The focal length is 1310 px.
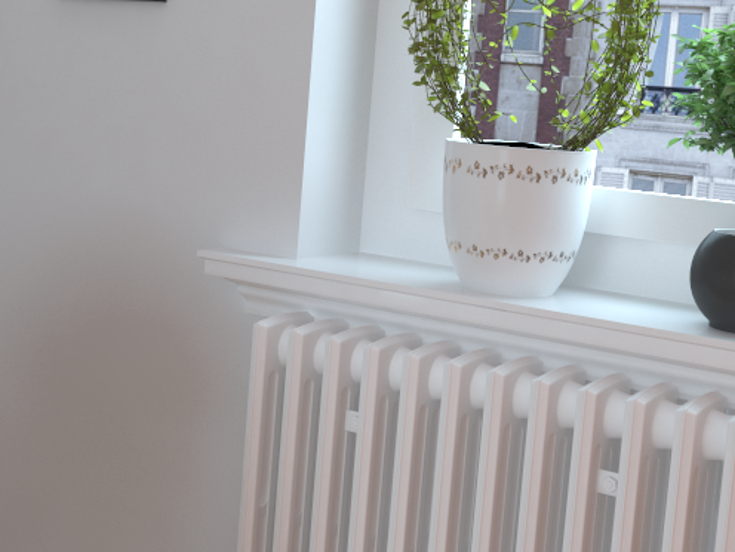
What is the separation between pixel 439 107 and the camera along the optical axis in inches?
75.4

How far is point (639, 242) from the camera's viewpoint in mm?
1936

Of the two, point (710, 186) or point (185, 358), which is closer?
point (710, 186)

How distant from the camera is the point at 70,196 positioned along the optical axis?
2280 mm

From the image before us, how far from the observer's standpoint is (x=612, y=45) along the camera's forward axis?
192cm

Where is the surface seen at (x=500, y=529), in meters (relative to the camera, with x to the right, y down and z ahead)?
(0.18, 0.34, 1.78)

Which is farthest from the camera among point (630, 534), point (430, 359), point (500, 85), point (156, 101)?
point (156, 101)

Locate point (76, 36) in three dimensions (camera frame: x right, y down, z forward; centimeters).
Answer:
(-50, -41, 224)

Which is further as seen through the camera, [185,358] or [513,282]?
[185,358]

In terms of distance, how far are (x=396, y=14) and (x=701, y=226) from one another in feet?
2.00

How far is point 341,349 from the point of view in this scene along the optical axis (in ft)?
6.08

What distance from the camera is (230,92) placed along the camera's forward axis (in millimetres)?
2079

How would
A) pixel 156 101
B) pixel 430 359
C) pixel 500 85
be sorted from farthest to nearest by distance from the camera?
1. pixel 156 101
2. pixel 500 85
3. pixel 430 359

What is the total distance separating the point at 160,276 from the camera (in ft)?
7.17

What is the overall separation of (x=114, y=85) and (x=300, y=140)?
15.5 inches

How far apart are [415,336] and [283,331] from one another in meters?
0.20

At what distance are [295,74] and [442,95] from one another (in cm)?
25

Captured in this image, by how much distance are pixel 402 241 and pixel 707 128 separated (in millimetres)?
585

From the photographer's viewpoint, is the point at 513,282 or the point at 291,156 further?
the point at 291,156

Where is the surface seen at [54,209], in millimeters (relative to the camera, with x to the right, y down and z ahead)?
(-552, -117, 2303)

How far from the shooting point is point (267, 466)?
198 cm

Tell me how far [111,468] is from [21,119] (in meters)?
0.64

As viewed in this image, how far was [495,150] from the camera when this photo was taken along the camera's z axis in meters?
1.78
